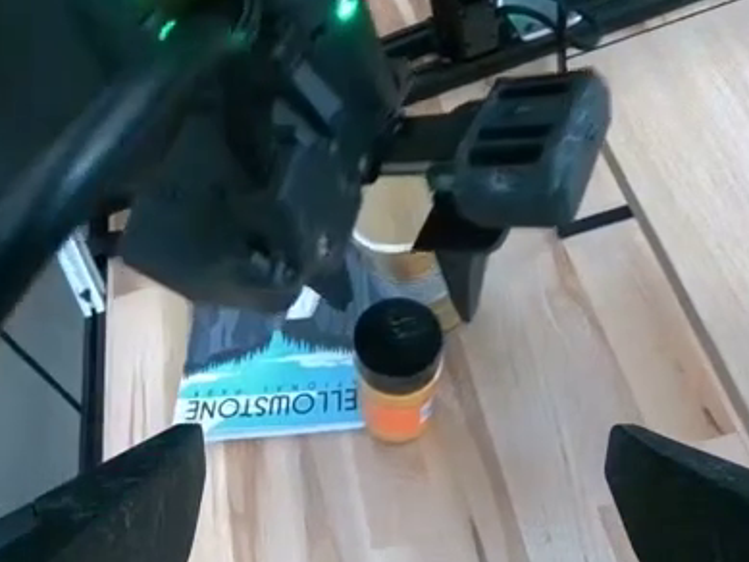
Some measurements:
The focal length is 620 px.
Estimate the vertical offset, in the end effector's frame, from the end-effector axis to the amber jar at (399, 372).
Down 6.3 centimetres
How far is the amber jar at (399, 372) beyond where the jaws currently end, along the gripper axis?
Approximately 18.1 centimetres
